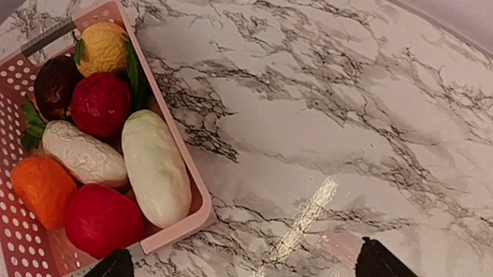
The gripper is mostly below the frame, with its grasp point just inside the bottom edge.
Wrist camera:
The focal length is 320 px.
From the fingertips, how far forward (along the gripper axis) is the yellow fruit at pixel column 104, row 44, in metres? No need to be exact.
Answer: 0.27 metres
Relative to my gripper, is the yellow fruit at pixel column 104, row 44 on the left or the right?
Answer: left
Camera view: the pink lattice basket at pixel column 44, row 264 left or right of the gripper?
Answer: left
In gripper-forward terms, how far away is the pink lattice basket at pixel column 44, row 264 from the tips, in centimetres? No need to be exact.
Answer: 10 centimetres
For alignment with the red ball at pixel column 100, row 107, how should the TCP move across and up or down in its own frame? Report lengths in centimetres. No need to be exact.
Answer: left: 14 centimetres, then down: 5 centimetres
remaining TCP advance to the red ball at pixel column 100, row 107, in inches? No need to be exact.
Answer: 8 inches
